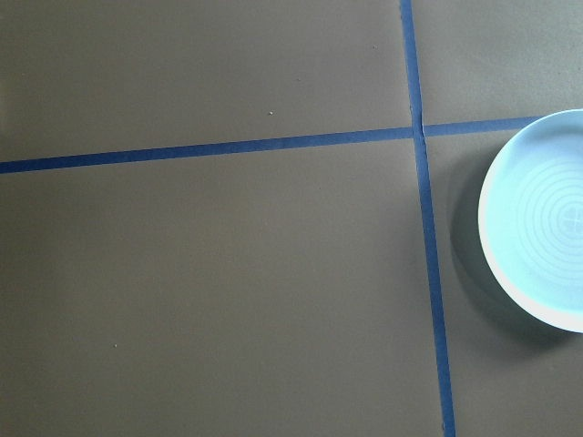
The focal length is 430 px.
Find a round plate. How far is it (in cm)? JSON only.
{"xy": [531, 198], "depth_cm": 36.9}
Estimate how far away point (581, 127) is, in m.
0.36
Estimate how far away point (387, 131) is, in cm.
37.6
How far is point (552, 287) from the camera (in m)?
0.36
